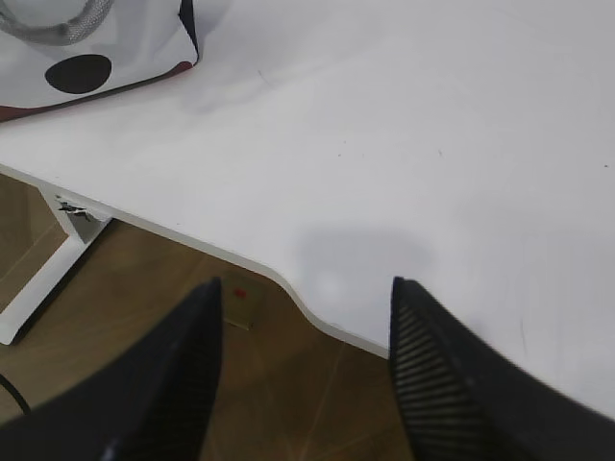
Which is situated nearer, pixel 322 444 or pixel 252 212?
pixel 252 212

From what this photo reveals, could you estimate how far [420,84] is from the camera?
1.608 ft

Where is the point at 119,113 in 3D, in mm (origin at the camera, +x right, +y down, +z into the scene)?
(-175, -91, 438)

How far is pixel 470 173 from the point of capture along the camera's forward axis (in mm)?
421

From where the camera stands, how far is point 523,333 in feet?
1.101

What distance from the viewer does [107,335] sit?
1152 millimetres

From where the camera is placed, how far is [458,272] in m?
0.361

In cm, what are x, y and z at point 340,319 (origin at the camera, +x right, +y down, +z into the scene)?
(2.2, 7.5, 33.4)

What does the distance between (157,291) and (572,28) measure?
1.058m

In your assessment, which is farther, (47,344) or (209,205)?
(47,344)

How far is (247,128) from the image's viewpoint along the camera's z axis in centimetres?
43.8

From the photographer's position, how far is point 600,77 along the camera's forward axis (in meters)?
0.513

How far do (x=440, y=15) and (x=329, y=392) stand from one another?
0.862m

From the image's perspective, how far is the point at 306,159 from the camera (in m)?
0.419

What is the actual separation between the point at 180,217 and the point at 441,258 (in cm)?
20.8

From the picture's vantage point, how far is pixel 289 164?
1.359 ft

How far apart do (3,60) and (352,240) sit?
31.0 cm

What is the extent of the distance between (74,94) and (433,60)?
362 mm

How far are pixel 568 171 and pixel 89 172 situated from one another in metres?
0.418

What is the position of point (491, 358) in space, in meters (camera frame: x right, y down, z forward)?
(0.032, 0.025, 0.083)
